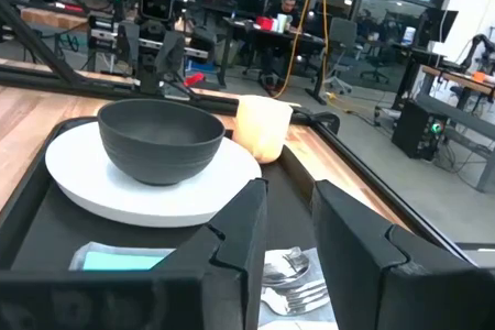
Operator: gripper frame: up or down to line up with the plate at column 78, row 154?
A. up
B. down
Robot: B
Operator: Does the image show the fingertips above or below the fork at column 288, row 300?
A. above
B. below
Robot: A
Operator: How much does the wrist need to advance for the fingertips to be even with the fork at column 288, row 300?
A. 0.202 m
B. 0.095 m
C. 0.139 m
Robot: C
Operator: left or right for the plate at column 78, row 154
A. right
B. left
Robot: B
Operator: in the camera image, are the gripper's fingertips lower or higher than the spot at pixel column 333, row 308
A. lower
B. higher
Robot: B
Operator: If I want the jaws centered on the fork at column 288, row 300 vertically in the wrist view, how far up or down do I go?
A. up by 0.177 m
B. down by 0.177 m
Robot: B
